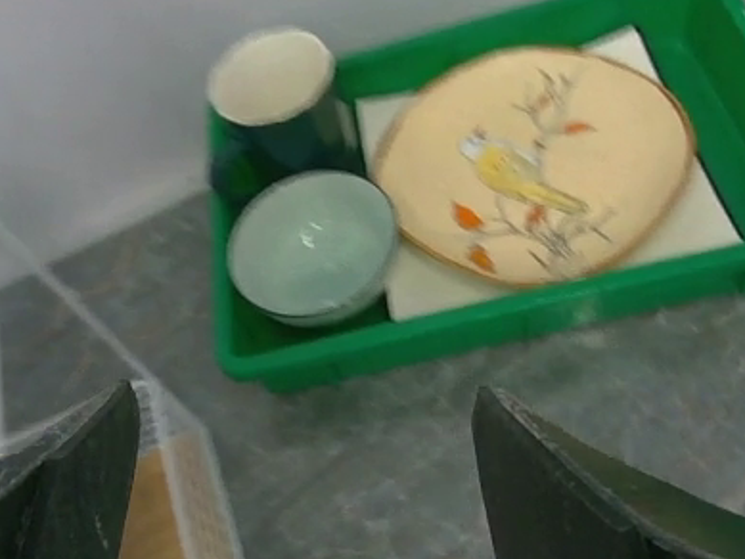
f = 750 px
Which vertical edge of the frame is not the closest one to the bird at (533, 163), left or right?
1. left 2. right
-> 1
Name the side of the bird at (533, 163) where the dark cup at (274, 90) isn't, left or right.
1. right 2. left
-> 1
